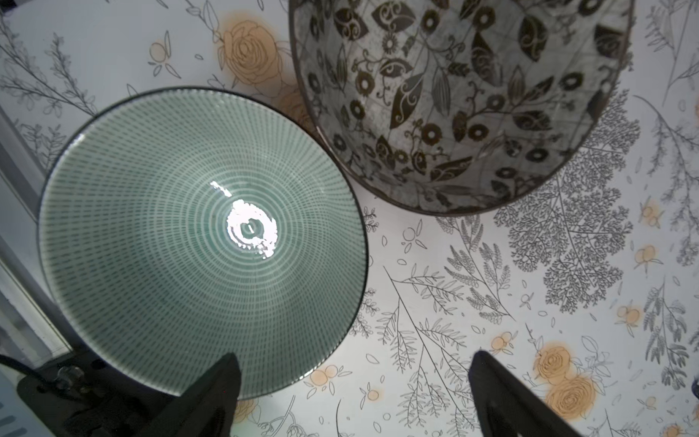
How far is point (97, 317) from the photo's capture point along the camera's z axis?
0.099 m

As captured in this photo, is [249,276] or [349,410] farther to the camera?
[349,410]

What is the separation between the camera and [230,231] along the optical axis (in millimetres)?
141

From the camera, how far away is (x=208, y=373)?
0.279 feet

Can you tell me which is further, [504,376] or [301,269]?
[301,269]

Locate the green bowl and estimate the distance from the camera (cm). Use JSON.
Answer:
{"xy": [201, 244], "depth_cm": 13.5}

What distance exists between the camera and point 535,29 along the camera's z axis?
0.111 meters

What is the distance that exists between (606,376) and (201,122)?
320mm

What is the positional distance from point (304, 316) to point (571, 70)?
15.1cm

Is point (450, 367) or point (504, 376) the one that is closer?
point (504, 376)

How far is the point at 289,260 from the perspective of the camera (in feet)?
0.464

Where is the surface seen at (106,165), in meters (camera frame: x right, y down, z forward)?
(-0.088, -0.018, 0.094)

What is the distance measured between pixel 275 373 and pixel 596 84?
0.167 m

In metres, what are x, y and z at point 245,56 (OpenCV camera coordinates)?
(-0.051, -0.075, 0.127)

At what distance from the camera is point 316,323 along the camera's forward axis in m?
0.116

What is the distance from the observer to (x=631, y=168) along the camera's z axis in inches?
6.34

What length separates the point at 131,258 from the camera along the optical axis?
0.368 feet

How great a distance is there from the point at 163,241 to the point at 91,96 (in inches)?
2.98
